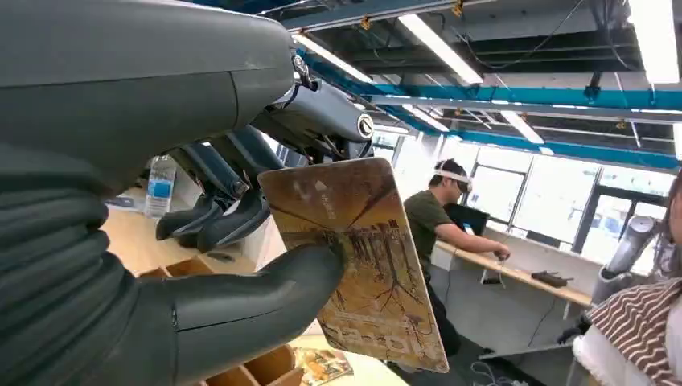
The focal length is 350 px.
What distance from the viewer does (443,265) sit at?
2.315 meters

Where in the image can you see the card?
(361, 256)
